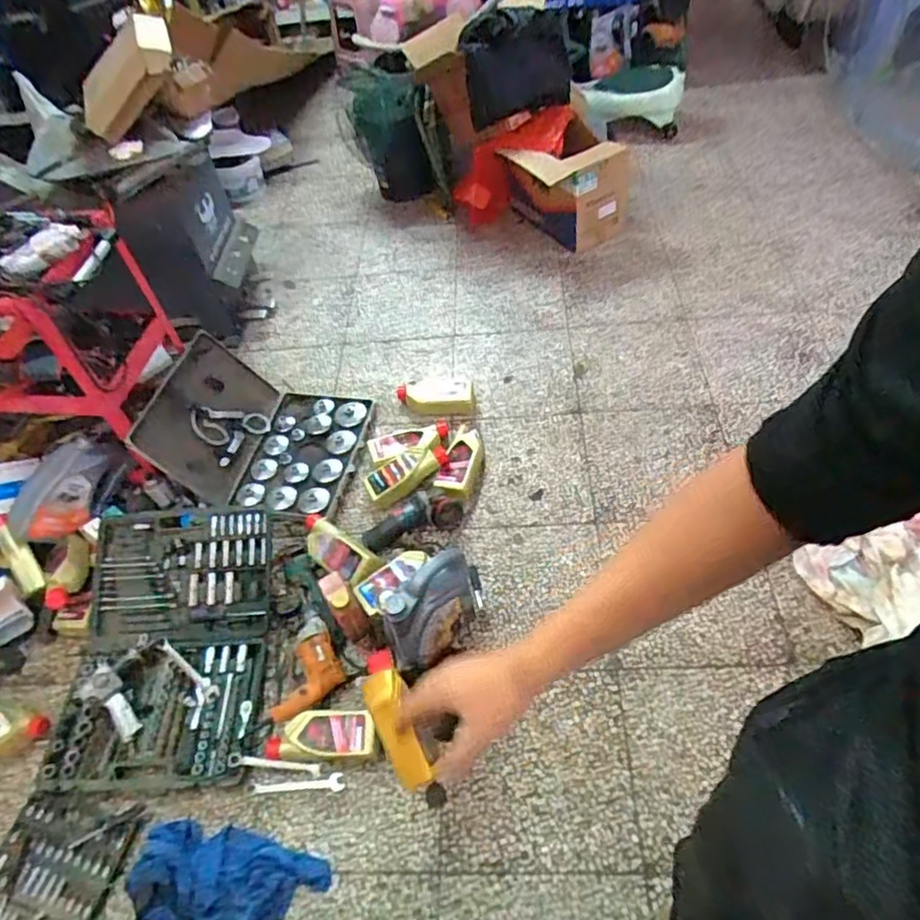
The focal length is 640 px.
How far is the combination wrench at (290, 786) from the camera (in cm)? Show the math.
Opposite edges: (253, 793), (343, 779)
Physical size across the line of sight ~ 19.7 cm
Size in the image = sqrt((343 - 253)**2 + (793 - 779)**2) = 91 px
Distance from the camera = focal length * physical size / size in the image = 640 * 19.7 / 91 = 138.5 cm
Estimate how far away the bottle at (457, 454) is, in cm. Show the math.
Opposite edges: (476, 428), (451, 491)
Physical size across the line of sight ~ 19.2 cm
Size in the image = sqrt((476 - 451)**2 + (491 - 428)**2) = 68 px
Distance from the camera = focal length * physical size / size in the image = 640 * 19.2 / 68 = 180.7 cm
